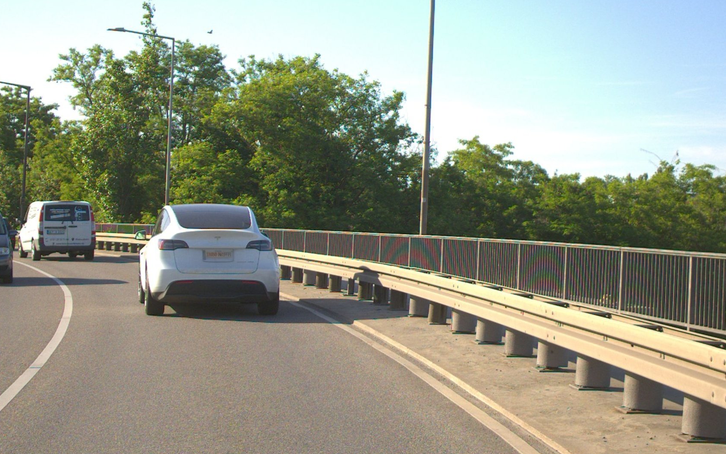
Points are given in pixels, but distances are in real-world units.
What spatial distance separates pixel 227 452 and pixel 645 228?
188 ft

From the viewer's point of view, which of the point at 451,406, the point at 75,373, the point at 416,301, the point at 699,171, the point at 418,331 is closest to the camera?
the point at 451,406

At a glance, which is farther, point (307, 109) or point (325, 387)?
point (307, 109)

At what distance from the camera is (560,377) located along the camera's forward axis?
41.5 feet

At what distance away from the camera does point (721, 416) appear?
8.99 m

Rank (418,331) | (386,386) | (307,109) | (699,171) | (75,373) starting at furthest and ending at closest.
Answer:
(699,171), (307,109), (418,331), (75,373), (386,386)

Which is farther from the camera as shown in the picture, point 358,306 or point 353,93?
point 353,93

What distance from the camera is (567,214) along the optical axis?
65144mm

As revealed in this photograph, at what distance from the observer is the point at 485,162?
2952 inches

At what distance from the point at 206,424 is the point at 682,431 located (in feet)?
10.9

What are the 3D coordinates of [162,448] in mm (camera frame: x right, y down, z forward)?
(-1285, 1410, 9452)

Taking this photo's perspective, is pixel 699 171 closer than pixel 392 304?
No

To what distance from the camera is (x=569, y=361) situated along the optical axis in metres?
13.0

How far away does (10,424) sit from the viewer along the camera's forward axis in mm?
10383

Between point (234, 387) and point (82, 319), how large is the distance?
8156 millimetres

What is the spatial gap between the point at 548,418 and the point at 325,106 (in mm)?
50712

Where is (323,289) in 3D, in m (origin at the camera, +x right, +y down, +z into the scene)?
(-0.72, 1.12, 26.46)

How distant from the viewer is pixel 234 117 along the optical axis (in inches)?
2383

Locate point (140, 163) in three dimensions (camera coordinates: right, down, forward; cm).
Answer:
(-1013, -288, 6715)

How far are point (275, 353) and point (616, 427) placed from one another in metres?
6.16

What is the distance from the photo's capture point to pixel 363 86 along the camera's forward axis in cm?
6346

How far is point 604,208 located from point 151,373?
174ft

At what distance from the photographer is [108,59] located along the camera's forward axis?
7023 centimetres
